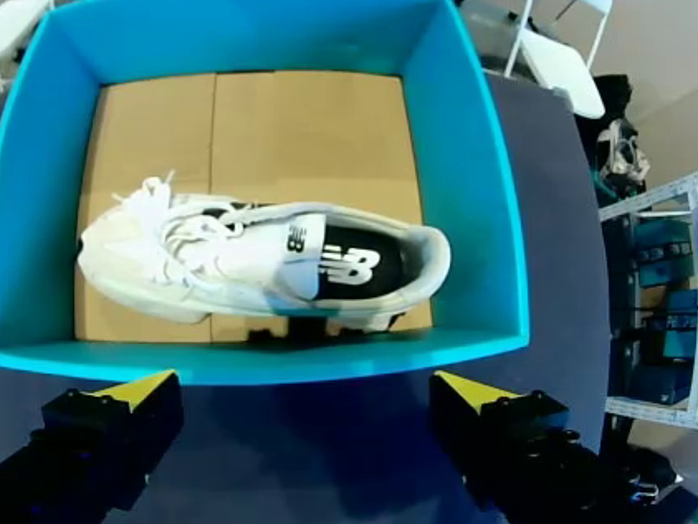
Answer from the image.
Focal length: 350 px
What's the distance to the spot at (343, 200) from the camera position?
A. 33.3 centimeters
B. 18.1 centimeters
A
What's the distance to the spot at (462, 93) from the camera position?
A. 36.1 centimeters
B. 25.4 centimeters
B
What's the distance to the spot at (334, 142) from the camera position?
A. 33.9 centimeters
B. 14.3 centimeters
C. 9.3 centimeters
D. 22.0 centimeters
A
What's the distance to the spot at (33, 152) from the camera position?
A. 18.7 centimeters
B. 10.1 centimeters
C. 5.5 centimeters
A
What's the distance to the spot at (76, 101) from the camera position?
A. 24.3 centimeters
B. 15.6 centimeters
A
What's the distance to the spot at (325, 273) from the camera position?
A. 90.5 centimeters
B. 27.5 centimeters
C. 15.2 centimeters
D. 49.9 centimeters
B
